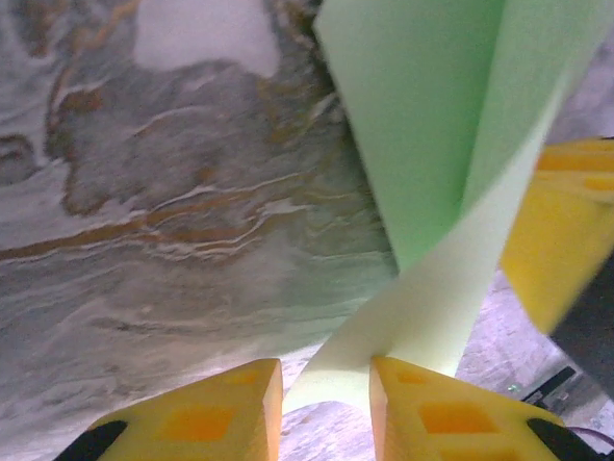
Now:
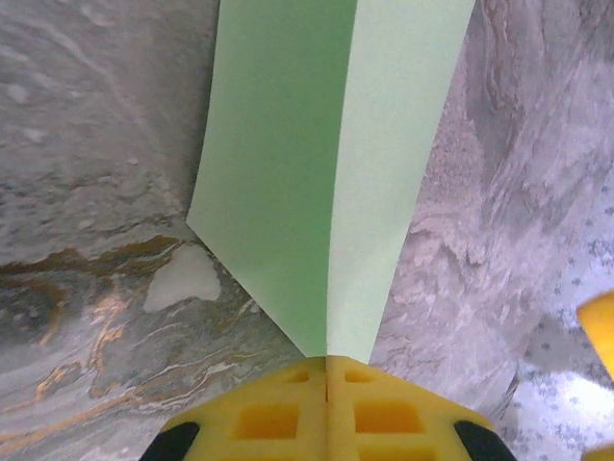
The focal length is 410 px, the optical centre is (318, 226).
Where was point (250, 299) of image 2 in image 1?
[331, 94]
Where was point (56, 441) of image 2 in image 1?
[26, 277]
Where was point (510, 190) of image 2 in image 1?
out of view
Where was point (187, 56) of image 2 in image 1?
out of view
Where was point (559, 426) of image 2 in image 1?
out of view
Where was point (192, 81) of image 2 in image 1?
out of view
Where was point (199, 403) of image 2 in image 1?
[254, 258]
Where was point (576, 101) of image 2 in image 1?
out of view
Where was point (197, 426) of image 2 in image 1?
on the gripper
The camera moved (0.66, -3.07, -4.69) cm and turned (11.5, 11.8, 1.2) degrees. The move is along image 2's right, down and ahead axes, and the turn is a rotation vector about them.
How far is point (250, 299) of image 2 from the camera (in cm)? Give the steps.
In image 1: (331, 94)
Lens distortion: small
Without the rotation = (331, 94) rotated by (-11.5, -11.8, -1.2) degrees = (245, 180)
Parallax in y = 180 − 299 = -119 px
Pixels from centre = 180 − 226 = -46 px
Depth = (focal length × move down − pixels from centre × move ahead) ÷ parallax = (410 × (-3.07) − (-46) × (-4.69)) ÷ (-119) = (-1258.7 − 215.74) ÷ (-119) = -1474.44 ÷ (-119) = 12.4 cm
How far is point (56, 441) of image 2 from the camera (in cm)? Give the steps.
In image 1: (26, 277)
Lens distortion: small
Without the rotation = (26, 277) rotated by (-11.5, -11.8, -1.2) degrees = (-146, 393)
Parallax in x = -146 − 56 = -202 px
Pixels from centre = -146 − 318 = -464 px
Depth = (focal length × move right − pixels from centre × move ahead) ÷ parallax = (410 × 0.66 − (-464) × (-4.69)) ÷ (-202) = (270.6 − 2176.16) ÷ (-202) = -1905.56 ÷ (-202) = 9.4 cm
